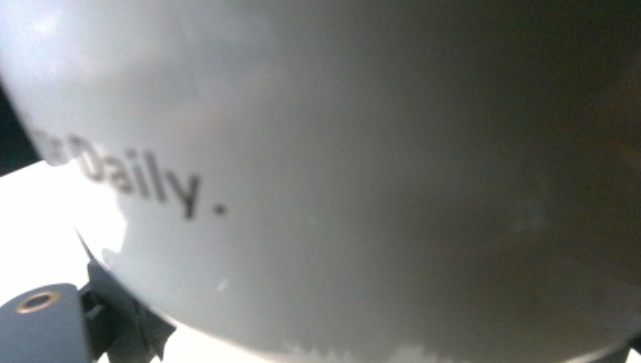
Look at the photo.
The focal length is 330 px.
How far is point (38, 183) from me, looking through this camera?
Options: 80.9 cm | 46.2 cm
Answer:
46.2 cm
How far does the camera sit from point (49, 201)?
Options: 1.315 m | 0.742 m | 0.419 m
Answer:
0.419 m
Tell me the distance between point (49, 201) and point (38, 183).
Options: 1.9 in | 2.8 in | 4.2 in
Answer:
2.8 in
